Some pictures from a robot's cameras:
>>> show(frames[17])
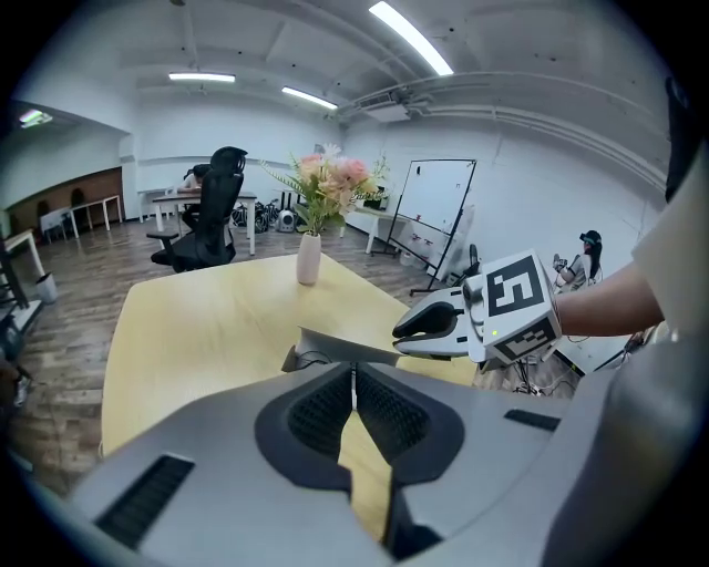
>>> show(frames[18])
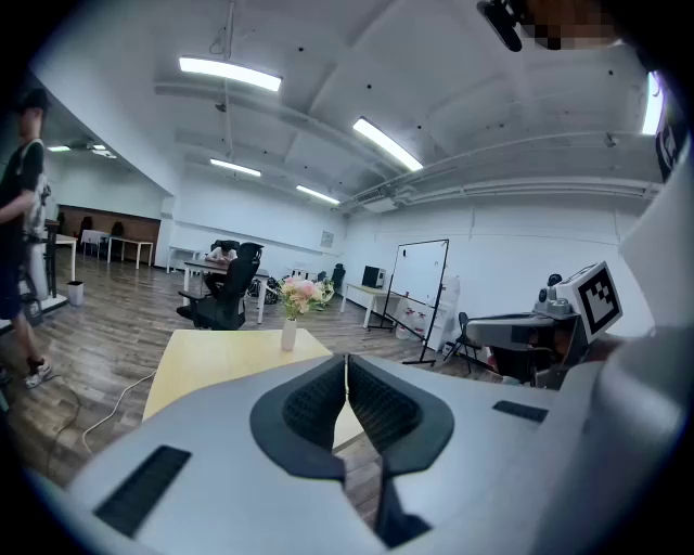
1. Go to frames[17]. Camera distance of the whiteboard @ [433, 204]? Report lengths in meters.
Around 2.20 meters.
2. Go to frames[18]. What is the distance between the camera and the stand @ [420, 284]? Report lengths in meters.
Around 2.56 meters.
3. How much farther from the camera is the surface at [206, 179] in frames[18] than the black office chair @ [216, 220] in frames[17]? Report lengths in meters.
2.68 meters.
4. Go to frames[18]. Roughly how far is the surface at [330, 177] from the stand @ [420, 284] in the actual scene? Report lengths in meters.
Around 4.08 meters.
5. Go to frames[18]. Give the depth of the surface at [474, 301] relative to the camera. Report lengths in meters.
Around 2.65 meters.
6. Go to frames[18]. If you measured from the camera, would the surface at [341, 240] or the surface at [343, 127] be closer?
The surface at [343, 127].
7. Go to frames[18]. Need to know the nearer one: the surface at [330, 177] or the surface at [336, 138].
The surface at [336, 138].
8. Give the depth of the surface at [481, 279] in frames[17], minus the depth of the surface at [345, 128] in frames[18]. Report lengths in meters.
-2.38 meters.
